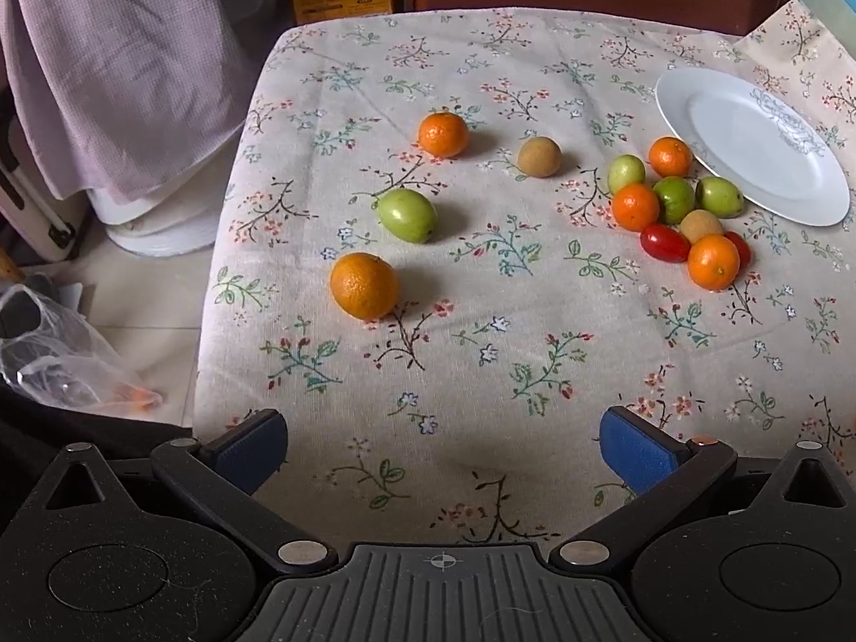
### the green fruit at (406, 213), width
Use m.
0.035 m

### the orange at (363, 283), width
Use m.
0.035 m

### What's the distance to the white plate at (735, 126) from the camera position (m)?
0.359 m

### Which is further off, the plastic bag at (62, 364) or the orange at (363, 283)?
the plastic bag

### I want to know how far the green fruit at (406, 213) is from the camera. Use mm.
258 mm

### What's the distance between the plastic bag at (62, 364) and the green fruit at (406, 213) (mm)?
395 mm

